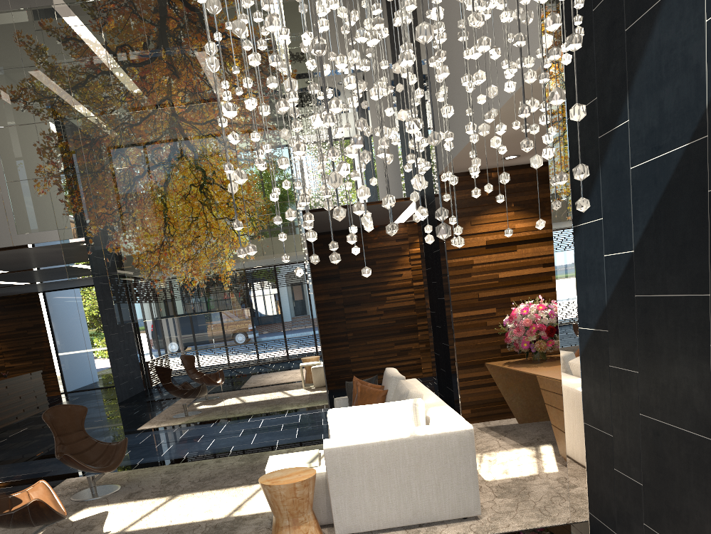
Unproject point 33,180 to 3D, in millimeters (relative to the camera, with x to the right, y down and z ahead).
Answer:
(-3588, -924, 7284)

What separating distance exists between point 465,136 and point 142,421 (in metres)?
5.48

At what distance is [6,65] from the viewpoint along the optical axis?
24.1 feet

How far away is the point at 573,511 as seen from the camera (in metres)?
3.70

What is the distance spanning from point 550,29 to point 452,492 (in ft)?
9.84

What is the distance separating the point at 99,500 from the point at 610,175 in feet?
17.1

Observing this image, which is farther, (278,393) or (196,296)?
(278,393)

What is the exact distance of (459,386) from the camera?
275 inches

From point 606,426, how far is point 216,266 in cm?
517

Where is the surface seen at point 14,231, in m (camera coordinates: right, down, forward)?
(-4.33, -0.43, 8.14)

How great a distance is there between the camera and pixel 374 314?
11.3 meters

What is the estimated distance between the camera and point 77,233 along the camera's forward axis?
23.9ft

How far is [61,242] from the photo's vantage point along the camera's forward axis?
7.26m

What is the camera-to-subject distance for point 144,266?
730 cm

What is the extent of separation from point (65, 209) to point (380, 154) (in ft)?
19.8

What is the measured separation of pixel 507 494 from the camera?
443cm

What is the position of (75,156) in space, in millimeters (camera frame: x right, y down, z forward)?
(-3112, -1176, 7327)

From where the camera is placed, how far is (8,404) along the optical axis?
12016mm

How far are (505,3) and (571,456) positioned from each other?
8.47 ft

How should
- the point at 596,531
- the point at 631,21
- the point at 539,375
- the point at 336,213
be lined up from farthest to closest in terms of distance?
1. the point at 539,375
2. the point at 596,531
3. the point at 631,21
4. the point at 336,213

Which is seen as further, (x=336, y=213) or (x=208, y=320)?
(x=208, y=320)

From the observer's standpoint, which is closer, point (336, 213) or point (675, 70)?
point (336, 213)

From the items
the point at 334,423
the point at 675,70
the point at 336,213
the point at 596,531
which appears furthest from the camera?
the point at 334,423
